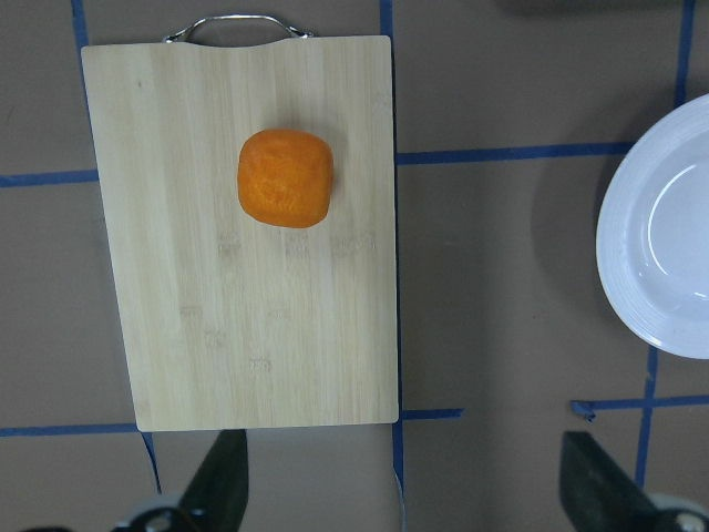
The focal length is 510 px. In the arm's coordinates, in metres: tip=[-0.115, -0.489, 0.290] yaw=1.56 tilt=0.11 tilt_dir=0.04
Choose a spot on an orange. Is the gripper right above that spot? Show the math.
Orange: pixel (284, 176)
Going straight down, the gripper lands at: (371, 259)
Error right in the image ≈ -0.061 m
Error up in the image ≈ 0.075 m
Image right, in the arm's axes = (cos(yaw), sin(yaw)) = (cos(1.56), sin(1.56)) = (0.011, 1.000)
Image up, in the arm's axes = (-sin(yaw), cos(yaw)) = (-1.000, 0.011)
Move = error right × image right + error up × image up = -0.061 × (0.011, 1.000) + 0.075 × (-1.000, 0.011) = (-0.076, -0.060) m
Target = tip + move = (-0.115, -0.489) + (-0.076, -0.060) = (-0.191, -0.549) m
Length of the move = √((-0.076)² + (-0.060)²) = 0.097 m
Lined up (within 0.02 m)? 0.097 ≥ 0.02, so no
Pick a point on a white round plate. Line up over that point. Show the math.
White round plate: pixel (654, 222)
Going straight down, the gripper lands at: (371, 259)
Error right in the image ≈ 0.241 m
Error up in the image ≈ 0.027 m
Image right, in the arm's axes = (cos(yaw), sin(yaw)) = (cos(1.56), sin(1.56)) = (0.011, 1.000)
Image up, in the arm's axes = (-sin(yaw), cos(yaw)) = (-1.000, 0.011)
Move = error right × image right + error up × image up = 0.241 × (0.011, 1.000) + 0.027 × (-1.000, 0.011) = (-0.024, 0.241) m
Target = tip + move = (-0.115, -0.489) + (-0.024, 0.241) = (-0.139, -0.248) m
Length of the move = √((-0.024)² + 0.241²) = 0.242 m
Lined up before moving (within 0.02 m)? 0.242 ≥ 0.02, so no
